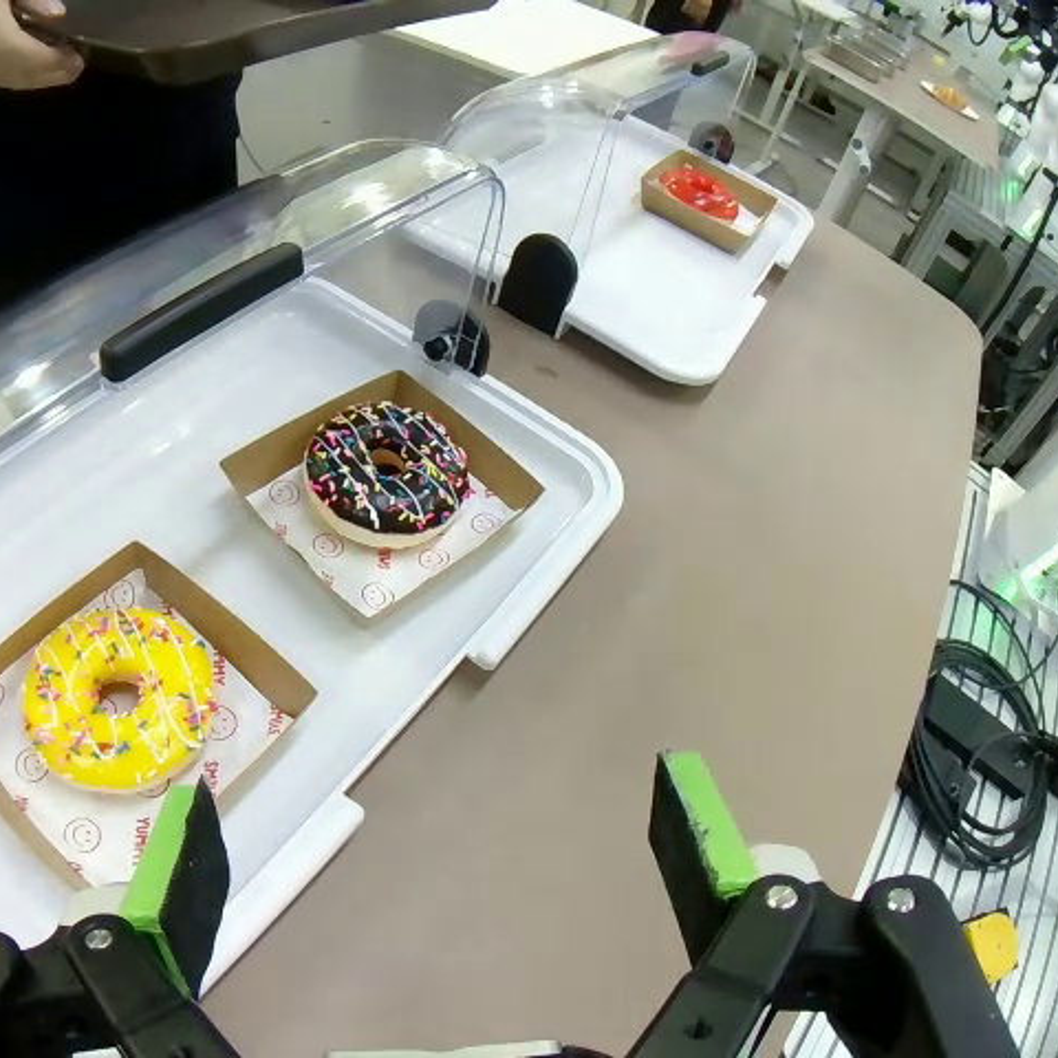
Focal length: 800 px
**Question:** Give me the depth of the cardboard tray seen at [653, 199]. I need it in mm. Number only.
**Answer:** 742

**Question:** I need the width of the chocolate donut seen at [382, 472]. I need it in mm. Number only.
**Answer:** 91

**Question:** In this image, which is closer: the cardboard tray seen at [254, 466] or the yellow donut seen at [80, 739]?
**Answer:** yellow donut

